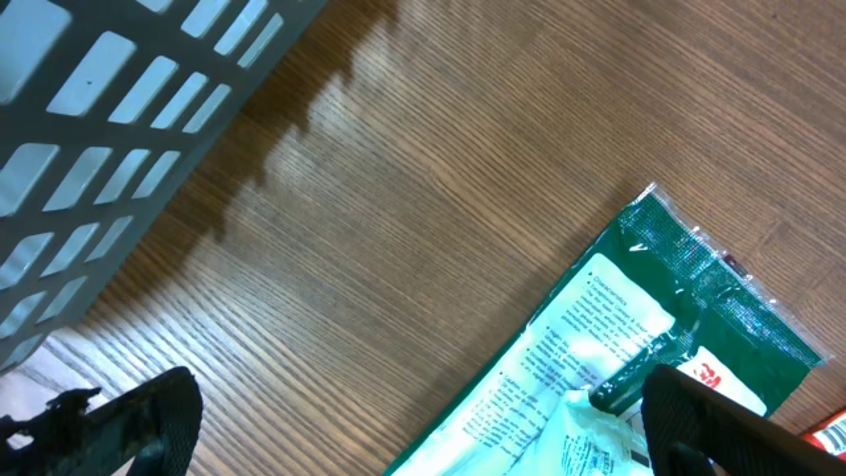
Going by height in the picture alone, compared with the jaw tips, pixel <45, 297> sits higher.
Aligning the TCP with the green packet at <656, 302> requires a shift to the right.
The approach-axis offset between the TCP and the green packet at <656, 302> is 0.114 metres.
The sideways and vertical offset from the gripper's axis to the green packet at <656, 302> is 0.120 metres to the right and 0.055 metres down.
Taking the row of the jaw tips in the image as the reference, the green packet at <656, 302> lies above it.
